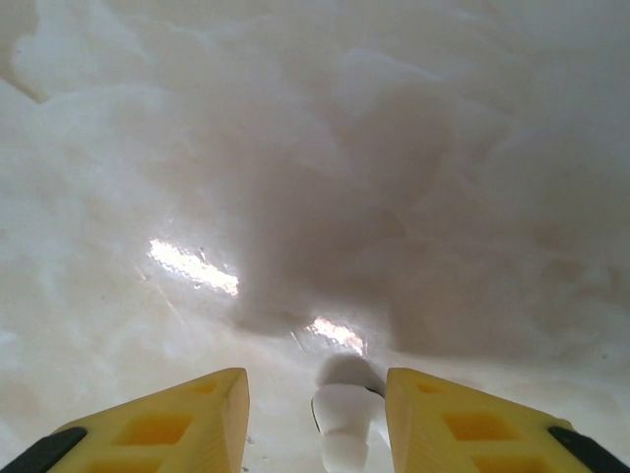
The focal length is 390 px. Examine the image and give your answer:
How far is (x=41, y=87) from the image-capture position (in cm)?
9.3

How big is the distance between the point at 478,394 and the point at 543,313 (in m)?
0.03

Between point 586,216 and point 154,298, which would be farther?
point 154,298

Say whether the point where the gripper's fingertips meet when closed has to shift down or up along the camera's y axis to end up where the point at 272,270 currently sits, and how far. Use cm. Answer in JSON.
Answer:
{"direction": "up", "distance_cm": 2.8}

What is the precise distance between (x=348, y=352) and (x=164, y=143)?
0.07m

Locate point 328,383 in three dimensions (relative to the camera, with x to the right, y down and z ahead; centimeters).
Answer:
(0.4, 4.1, 11.0)

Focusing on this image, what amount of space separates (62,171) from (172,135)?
33mm

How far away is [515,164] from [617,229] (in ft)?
0.09

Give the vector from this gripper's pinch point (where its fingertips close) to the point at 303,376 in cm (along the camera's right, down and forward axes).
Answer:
(-0.4, 0.4, 1.7)

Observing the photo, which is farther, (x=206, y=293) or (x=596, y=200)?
(x=206, y=293)

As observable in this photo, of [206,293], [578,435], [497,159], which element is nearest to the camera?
[578,435]

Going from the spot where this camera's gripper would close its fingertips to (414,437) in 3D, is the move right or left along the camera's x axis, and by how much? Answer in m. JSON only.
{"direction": "right", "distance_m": 0.017}

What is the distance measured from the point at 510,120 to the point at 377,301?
52mm

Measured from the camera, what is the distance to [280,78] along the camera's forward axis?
3.36 inches

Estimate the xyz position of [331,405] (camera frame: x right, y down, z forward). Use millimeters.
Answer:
(4, 45, 105)

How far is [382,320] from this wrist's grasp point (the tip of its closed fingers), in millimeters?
24

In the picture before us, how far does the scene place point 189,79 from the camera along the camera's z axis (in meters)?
0.09

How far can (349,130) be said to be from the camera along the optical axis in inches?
3.43

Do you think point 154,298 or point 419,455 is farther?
point 154,298

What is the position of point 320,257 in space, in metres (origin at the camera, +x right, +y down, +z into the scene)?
(0.001, 0.004, 0.098)

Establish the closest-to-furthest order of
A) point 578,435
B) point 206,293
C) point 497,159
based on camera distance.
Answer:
point 578,435, point 497,159, point 206,293

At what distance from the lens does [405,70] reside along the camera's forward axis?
82mm

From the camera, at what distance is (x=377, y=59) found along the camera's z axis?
82 millimetres

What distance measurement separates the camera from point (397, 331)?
10.2cm

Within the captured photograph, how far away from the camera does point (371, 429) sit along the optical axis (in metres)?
0.10

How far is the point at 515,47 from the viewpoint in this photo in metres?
0.08

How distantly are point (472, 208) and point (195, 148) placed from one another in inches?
2.64
